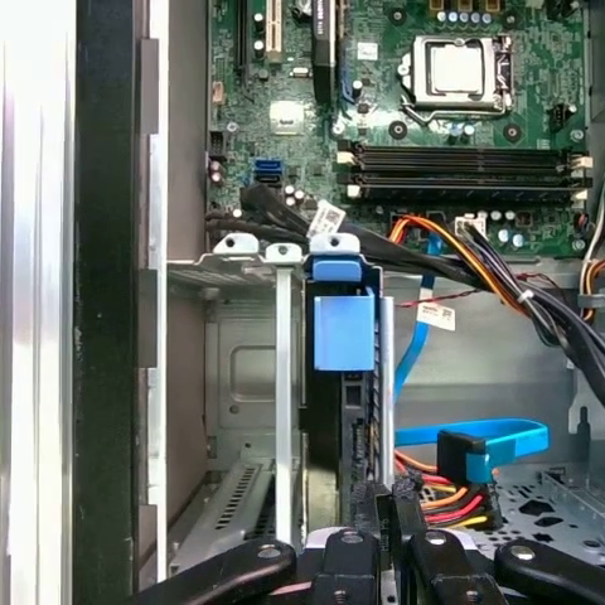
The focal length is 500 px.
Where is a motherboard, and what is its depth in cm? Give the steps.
Position in the image: (439, 110)
Endpoints: (211, 128), (585, 128)
Apparent span = 585 − 211 = 374 px
Physical span ≈ 24.2 cm
Distance from the camera = focal length × physical span / apparent span = 500 × 24.2 / 374 = 32.4 cm
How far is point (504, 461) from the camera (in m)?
0.196
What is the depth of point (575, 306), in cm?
32.6
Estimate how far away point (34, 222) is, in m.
0.323
